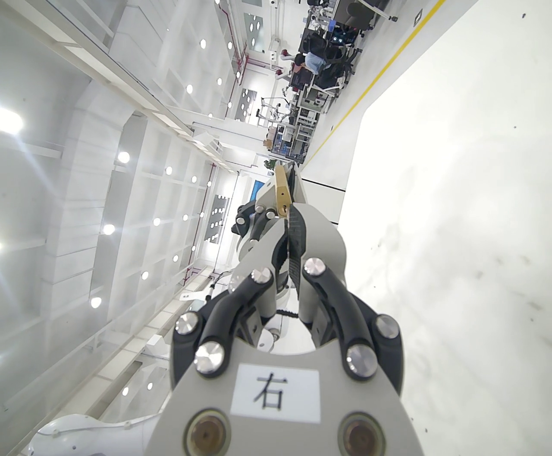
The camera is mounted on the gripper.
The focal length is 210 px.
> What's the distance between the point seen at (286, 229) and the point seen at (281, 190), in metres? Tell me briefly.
0.056 m
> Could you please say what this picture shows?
It shows a grey and black robot gripper with a brass-coloured object at its fingertips, beside a white surface in a large, bright indoor space.
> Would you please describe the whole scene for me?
A robot gripper with a white label bearing a Chinese character reaches into view, with a gold-coloured object at its fingertips and a pale surface to the right. Behind it is a large white hall, seen tilted, with many ceiling lights on the left. People and cluttered workstations can be seen near the top, beside a yellow line on the floor.
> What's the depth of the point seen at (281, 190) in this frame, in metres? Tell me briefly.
Depth: 0.159 m.
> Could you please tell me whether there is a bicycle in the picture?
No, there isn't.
